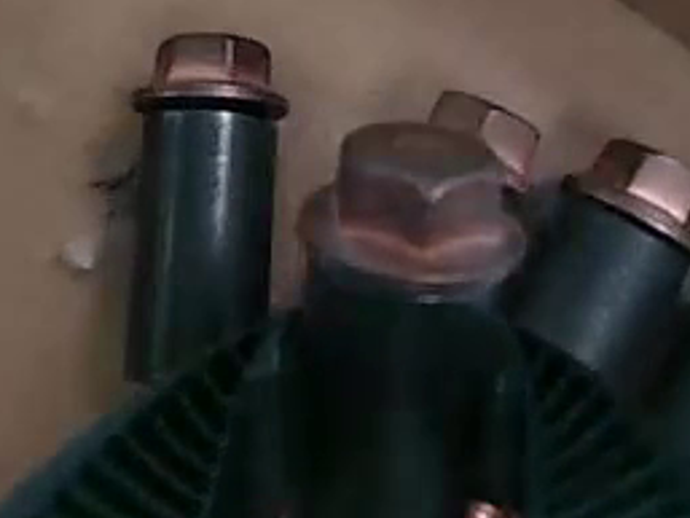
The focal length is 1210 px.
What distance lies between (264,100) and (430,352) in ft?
0.190

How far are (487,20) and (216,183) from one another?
47mm

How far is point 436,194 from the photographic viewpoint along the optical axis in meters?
0.109

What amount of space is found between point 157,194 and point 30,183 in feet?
0.090

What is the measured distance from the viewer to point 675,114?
0.168 meters

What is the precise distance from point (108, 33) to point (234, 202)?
38 mm

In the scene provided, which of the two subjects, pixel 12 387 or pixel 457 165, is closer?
pixel 457 165

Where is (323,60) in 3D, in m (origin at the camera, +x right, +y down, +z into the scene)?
(-0.003, -0.029, 0.174)

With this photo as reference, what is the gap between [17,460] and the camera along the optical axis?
0.171 meters

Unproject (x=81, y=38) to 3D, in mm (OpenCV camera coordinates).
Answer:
(-38, -32, 178)

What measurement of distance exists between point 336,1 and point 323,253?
0.073 metres

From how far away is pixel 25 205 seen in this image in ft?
0.577

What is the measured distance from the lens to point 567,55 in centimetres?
17.0

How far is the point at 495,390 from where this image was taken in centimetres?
11.8

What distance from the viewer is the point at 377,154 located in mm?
112

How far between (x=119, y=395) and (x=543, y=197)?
0.212 ft

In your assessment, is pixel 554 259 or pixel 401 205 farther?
pixel 554 259

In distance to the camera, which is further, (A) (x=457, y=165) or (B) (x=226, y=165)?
(B) (x=226, y=165)

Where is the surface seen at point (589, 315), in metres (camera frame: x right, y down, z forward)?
(0.030, 0.007, 0.148)

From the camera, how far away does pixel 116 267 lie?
0.173 metres

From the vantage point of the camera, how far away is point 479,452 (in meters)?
0.122
